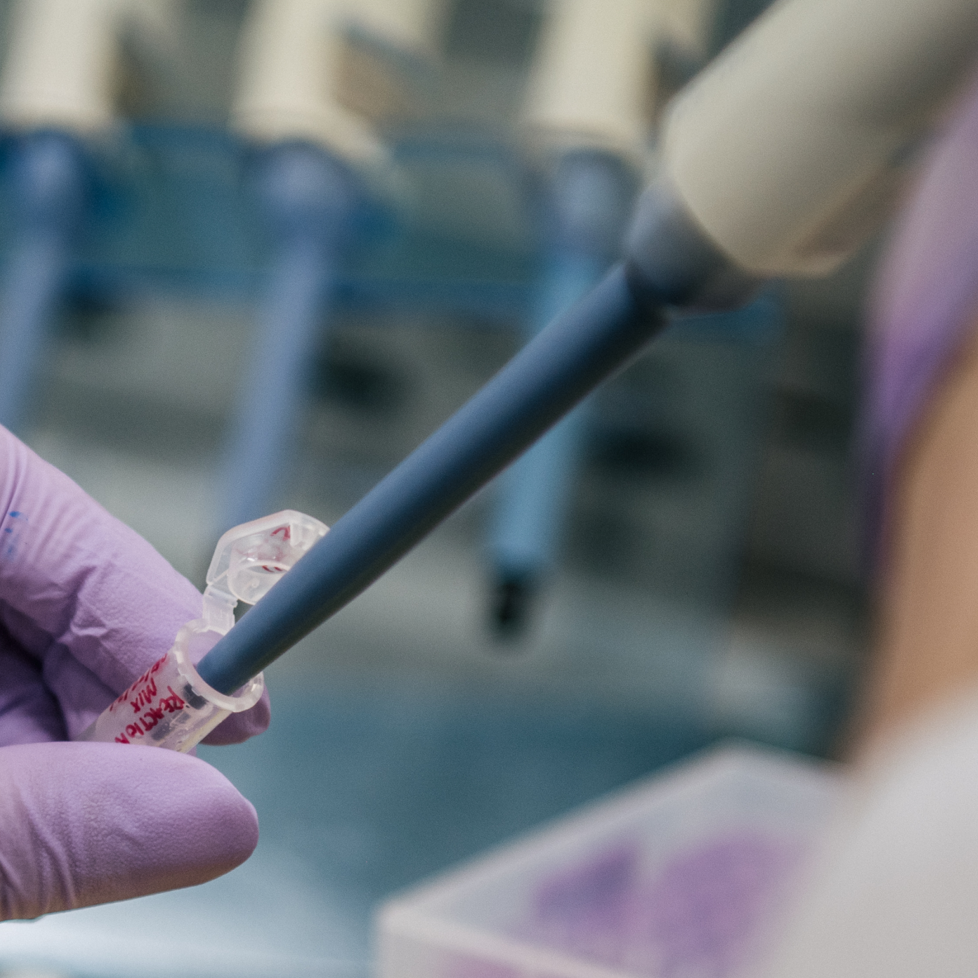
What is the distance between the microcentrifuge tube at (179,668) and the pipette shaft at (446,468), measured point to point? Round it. Approximately 0.05m.
